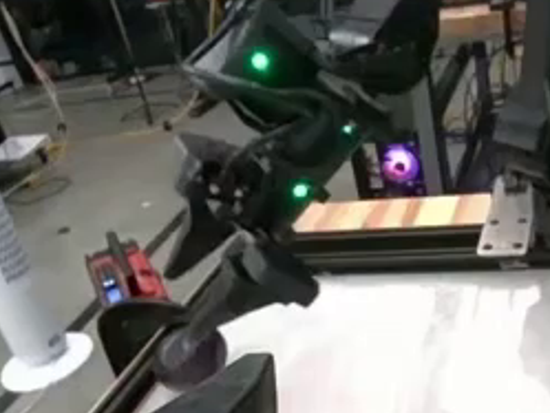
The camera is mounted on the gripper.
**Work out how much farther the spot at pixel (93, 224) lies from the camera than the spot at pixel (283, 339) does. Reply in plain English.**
Roughly 2.86 m.

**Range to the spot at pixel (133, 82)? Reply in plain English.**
5.46 m.

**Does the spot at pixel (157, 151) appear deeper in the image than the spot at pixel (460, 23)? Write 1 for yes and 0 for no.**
1

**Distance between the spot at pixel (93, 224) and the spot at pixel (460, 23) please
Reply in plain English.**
It's about 2.19 m.

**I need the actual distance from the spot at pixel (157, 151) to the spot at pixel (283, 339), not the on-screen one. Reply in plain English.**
About 3.73 m apart.

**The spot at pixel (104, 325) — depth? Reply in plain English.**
About 0.76 m from the camera.

